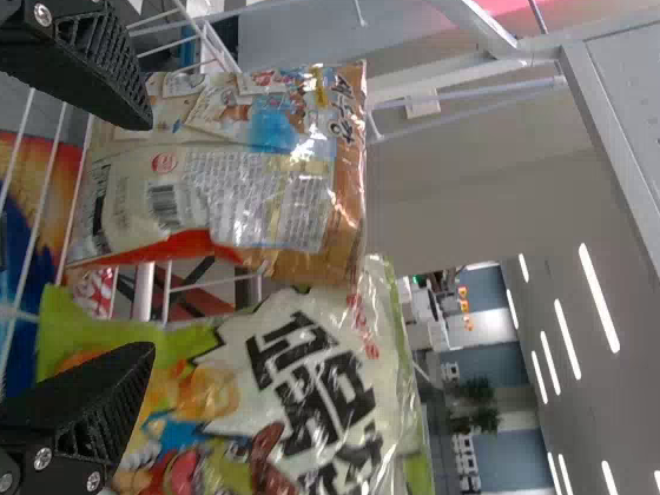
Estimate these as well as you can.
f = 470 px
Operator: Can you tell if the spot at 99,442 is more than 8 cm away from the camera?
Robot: Yep.
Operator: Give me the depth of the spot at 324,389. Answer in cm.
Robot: ~24.6 cm.
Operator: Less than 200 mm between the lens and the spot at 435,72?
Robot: Nope.
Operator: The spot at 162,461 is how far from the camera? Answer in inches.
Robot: ~8.7 in.
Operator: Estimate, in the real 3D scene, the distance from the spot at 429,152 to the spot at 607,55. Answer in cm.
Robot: ~121.9 cm.
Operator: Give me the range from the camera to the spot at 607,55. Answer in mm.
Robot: ~324 mm.
